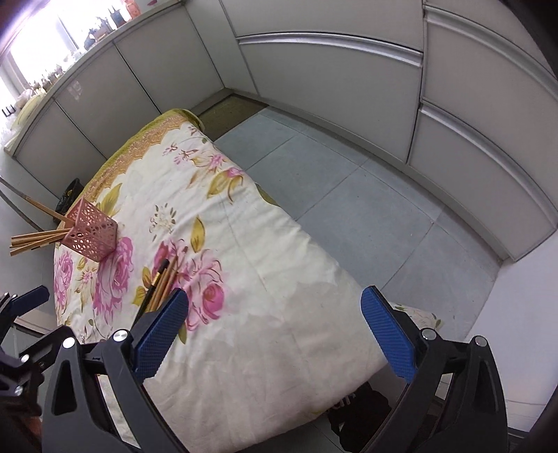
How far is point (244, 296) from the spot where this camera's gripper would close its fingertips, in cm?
9.6

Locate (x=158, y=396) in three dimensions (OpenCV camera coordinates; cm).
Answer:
(-14.5, 20.5, 17.6)

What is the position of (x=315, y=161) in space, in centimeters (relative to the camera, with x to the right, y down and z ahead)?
(13.8, -23.6, 70.2)

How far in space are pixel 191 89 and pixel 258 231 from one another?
117.6 cm

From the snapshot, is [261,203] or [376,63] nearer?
[261,203]

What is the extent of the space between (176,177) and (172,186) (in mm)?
20

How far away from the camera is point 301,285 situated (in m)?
0.20

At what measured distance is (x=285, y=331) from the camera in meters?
0.18

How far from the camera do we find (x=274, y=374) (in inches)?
6.58

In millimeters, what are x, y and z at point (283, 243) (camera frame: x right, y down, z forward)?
(9, 13, 230)

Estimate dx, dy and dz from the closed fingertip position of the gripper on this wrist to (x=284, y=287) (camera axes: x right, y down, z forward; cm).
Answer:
(0.8, 1.9, 7.7)

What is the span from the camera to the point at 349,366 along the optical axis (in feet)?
0.50

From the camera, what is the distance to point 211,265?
24.4 centimetres

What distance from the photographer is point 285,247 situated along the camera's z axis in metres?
0.23

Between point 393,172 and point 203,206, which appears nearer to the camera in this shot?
point 203,206

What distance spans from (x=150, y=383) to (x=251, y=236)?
0.24 m

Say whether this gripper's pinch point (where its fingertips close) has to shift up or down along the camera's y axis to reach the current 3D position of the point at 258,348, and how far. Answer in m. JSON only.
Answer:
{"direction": "down", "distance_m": 0.076}

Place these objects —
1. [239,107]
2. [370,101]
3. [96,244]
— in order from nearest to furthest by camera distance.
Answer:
[96,244] < [370,101] < [239,107]

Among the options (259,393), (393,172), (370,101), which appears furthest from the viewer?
(393,172)

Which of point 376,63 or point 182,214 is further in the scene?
point 376,63

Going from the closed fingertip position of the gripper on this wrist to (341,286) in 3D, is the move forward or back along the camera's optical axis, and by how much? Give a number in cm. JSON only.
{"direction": "forward", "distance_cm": 6.3}

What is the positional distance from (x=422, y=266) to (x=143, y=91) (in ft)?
4.57

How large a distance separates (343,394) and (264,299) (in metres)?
0.12

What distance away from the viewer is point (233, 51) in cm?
69.6

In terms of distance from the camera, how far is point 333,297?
0.617 feet

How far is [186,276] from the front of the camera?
0.25 metres

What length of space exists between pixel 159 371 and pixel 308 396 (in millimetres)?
180
